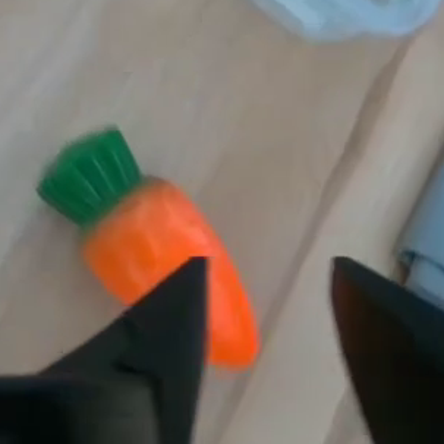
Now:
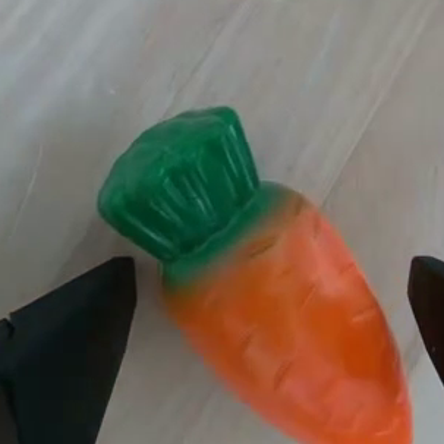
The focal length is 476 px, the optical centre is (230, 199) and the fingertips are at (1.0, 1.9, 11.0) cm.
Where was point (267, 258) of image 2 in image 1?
[135, 212]
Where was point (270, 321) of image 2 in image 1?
[137, 249]
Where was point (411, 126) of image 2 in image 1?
[260, 141]
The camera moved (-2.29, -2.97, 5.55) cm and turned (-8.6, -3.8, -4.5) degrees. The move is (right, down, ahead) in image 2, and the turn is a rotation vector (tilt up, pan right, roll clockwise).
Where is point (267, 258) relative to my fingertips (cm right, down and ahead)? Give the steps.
In image 1: (135, 212)
Lens distortion: small
Without the rotation = (135, 212) rotated by (8.6, 3.8, 4.5) degrees = (169, 134)
Shift in y = 134 - 258 = -124 px
Pixels from centre = 134 - 199 = -65 px
Depth = (focal length * move down - pixels from centre * move ahead) / shift = (476 * (-2.97) - (-65) * 5.55) / (-124) = (-1413.72 - (-360.75)) / (-124) = -1052.97 / (-124) = 8.5 cm
Right of the camera = (x - centre x) * depth / focal length = (267 - 230) * 8.5 / 476 = 0.7 cm
Down from the camera = (y - centre y) * depth / focal length = (258 - 199) * 8.5 / 476 = 1.1 cm
Offset = (right, down, depth) - fingertips = (0.7, 1.1, 8.5) - (1.0, 1.9, 11.0) = (-0.3, -0.8, -2.5) cm
Is that point where the fingertips would close? maybe
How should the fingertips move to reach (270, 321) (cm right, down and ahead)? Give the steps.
In image 1: (137, 249)
Lens distortion: small
Without the rotation = (137, 249) rotated by (8.6, 3.8, 4.5) degrees = (169, 171)
Shift in y = 171 - 321 = -150 px
Pixels from centre = 171 - 199 = -28 px
Depth = (focal length * move down - pixels from centre * move ahead) / shift = (476 * (-2.97) - (-28) * 5.55) / (-150) = (-1413.72 - (-155.4)) / (-150) = -1258.32 / (-150) = 8.4 cm
Right of the camera = (x - centre x) * depth / focal length = (270 - 230) * 8.4 / 476 = 0.7 cm
Down from the camera = (y - centre y) * depth / focal length = (321 - 199) * 8.4 / 476 = 2.2 cm
Offset = (right, down, depth) - fingertips = (0.7, 2.2, 8.4) - (1.0, 1.9, 11.0) = (-0.3, 0.3, -2.6) cm
Is that point where the fingertips would close? yes
